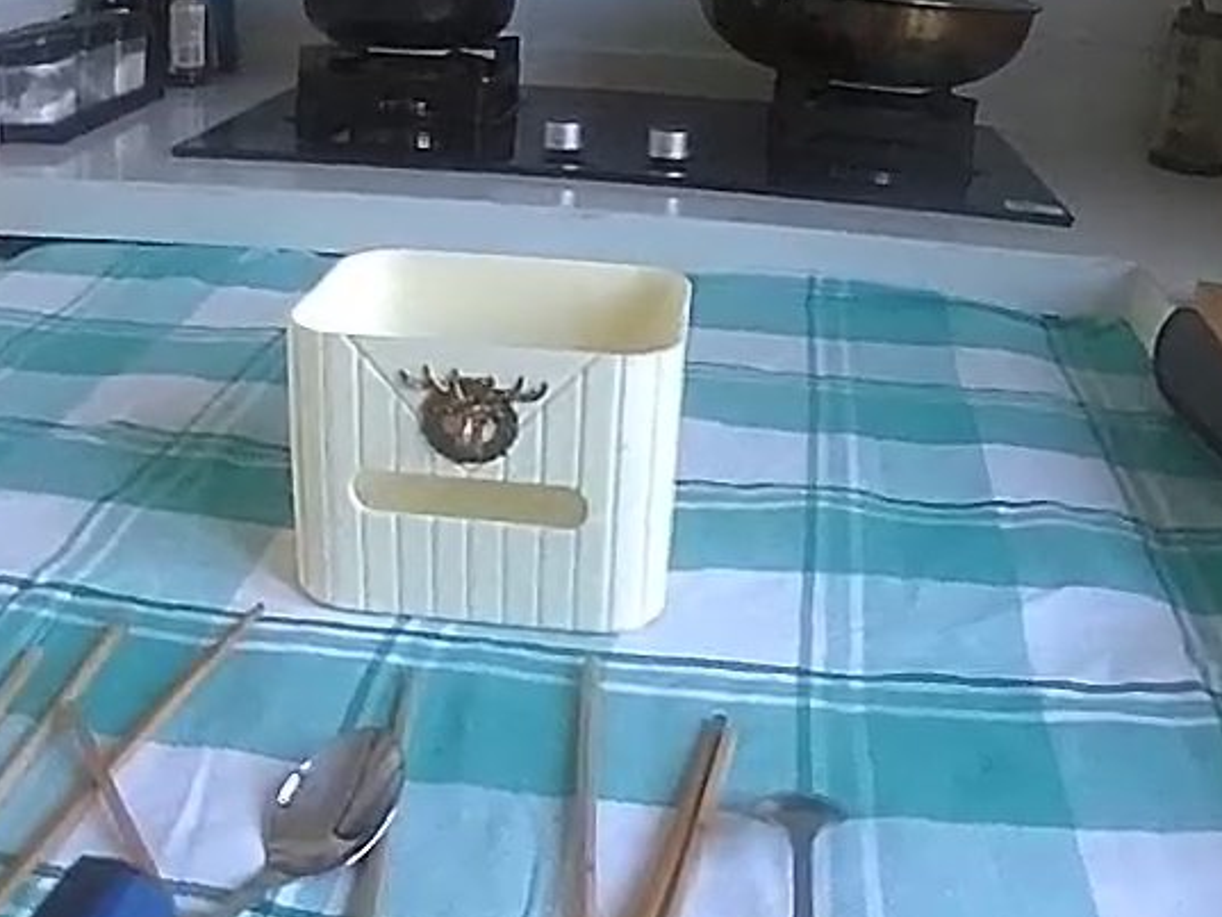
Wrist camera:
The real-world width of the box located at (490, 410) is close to 15.7 centimeters.
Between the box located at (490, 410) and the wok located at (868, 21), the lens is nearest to the box.
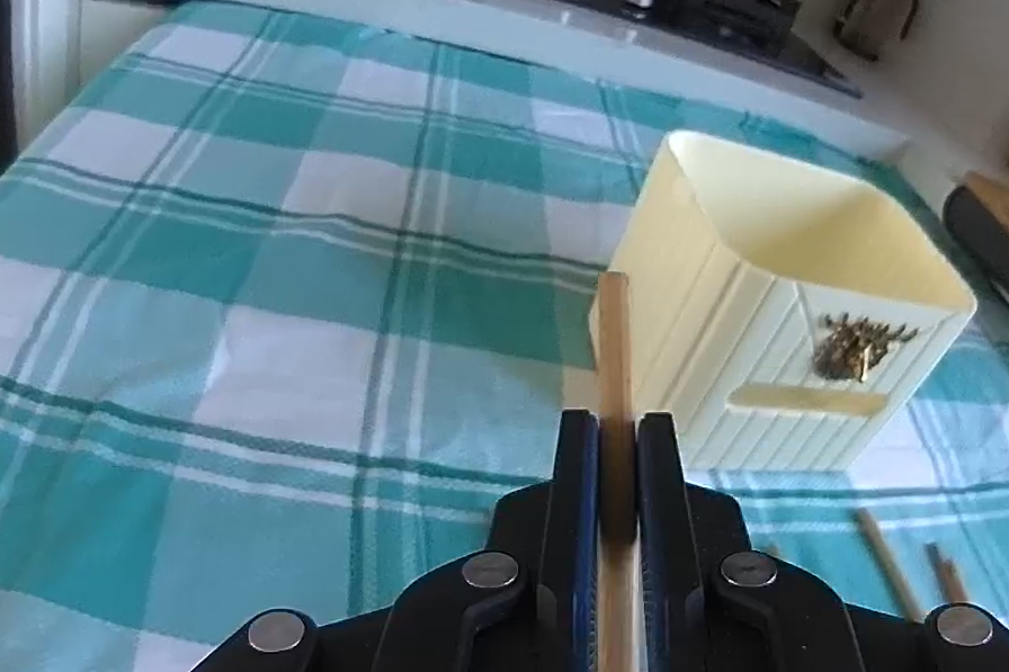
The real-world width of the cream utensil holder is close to 17.4 centimeters.
